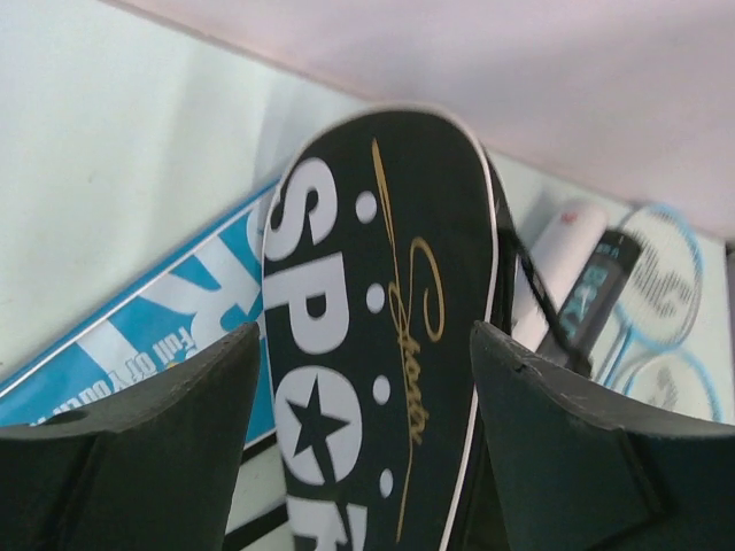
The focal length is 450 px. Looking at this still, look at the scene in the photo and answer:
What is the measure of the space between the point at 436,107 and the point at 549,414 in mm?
505

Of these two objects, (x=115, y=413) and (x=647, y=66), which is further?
(x=647, y=66)

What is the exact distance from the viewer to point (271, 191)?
44.5cm

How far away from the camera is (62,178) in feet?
1.244

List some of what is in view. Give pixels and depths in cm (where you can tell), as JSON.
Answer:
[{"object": "black cover", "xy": [391, 321]}, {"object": "white tube", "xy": [563, 247], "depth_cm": 53.9}, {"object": "black tube", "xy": [596, 287], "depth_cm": 54.6}]

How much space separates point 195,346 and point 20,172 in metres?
0.202

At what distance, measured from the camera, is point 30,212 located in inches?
14.40

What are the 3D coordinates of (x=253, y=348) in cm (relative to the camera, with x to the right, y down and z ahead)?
(-3.7, 2.1, 13.9)

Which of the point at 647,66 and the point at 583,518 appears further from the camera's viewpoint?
the point at 647,66

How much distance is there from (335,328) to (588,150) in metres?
0.452

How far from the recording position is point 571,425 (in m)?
0.076

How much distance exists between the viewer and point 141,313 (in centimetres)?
38.0

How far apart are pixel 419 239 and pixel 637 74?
0.341 metres

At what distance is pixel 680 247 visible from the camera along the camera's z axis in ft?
2.361

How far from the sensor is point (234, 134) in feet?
1.468

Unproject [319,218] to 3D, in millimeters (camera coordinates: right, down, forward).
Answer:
(-39, -45, 338)

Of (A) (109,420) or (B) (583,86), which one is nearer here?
(A) (109,420)

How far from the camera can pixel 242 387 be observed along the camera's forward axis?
0.416 feet
